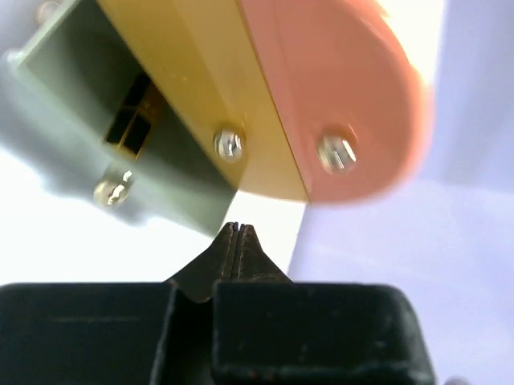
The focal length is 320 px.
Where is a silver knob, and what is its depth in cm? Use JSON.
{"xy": [336, 154], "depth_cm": 19.1}
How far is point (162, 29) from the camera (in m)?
0.164
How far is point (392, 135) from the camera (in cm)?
17.8
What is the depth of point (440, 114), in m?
0.555
